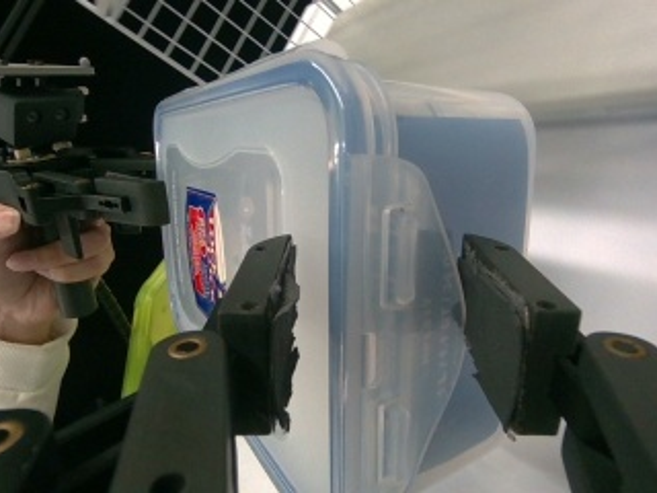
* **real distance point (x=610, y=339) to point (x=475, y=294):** 28 mm
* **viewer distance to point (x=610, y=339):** 69 mm
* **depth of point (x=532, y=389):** 73 mm
